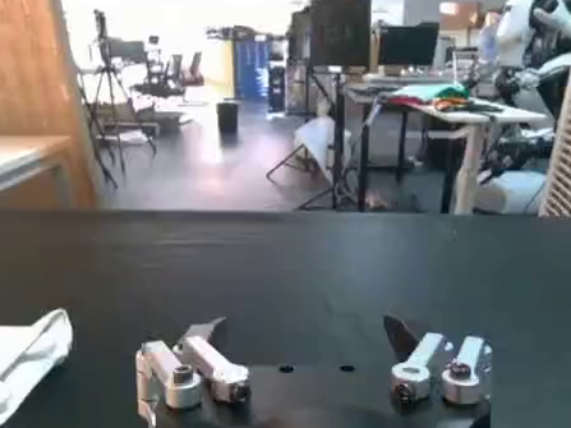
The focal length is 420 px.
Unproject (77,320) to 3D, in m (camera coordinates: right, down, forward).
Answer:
(-0.207, 0.105, 0.409)

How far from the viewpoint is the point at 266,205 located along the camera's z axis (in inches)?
117.63

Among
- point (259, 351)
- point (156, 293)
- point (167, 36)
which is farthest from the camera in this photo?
point (167, 36)

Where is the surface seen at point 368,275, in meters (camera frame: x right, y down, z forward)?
(0.097, 0.071, 0.483)

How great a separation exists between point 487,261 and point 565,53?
281.1 cm

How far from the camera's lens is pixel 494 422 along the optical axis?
0.291 metres

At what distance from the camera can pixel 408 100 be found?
6.104ft

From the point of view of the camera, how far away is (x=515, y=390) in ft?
1.045

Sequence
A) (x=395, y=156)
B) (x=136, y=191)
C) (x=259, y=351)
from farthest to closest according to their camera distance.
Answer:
1. (x=395, y=156)
2. (x=136, y=191)
3. (x=259, y=351)

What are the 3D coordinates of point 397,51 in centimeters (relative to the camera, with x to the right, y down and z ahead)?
(105.6, -152.3, 393.4)

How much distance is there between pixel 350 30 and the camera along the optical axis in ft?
6.987

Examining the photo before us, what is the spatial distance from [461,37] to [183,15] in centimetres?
448.6

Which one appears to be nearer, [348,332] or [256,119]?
[348,332]

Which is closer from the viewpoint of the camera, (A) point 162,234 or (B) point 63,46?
(A) point 162,234

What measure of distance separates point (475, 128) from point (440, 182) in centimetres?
189.3

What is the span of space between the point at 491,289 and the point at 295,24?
3010 millimetres

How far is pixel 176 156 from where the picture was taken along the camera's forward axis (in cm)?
431.4

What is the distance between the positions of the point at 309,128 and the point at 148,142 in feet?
7.167

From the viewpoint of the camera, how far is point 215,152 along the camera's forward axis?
4.403 m

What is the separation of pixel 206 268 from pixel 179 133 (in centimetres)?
513.4

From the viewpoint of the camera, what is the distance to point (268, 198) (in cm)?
309.9

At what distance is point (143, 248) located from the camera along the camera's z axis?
550mm

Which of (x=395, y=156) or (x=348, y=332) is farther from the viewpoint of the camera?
(x=395, y=156)
